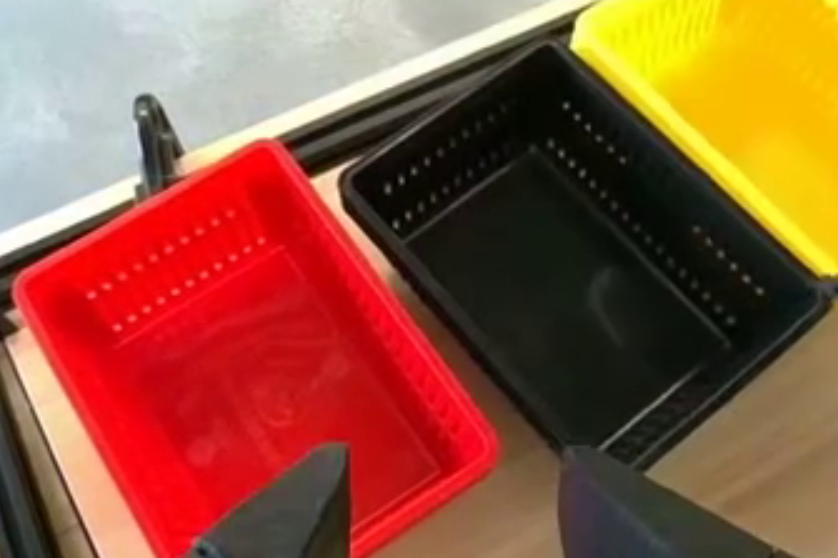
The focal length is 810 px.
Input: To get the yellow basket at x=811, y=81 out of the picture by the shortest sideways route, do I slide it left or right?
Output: right
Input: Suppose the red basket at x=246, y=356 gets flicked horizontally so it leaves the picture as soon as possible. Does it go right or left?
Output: left
